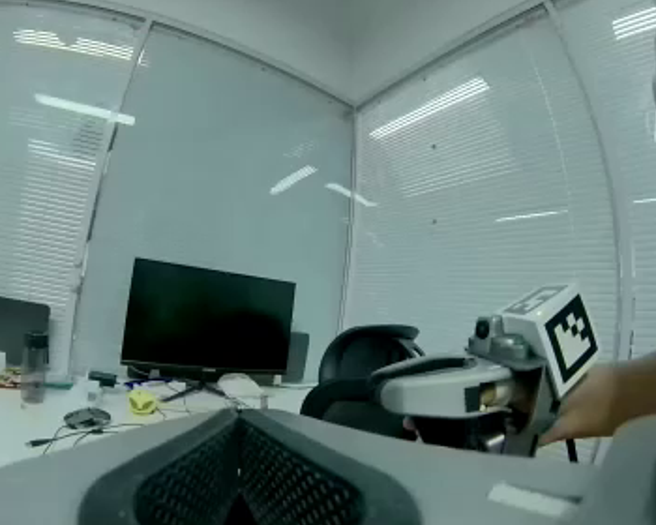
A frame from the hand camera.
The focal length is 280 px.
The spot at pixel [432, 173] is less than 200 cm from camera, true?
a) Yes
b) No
a
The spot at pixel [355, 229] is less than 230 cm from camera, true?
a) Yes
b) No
a
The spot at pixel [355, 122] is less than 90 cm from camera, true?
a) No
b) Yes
a
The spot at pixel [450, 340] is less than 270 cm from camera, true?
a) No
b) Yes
b
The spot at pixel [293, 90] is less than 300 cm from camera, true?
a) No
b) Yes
b
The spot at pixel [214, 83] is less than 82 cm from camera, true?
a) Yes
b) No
b
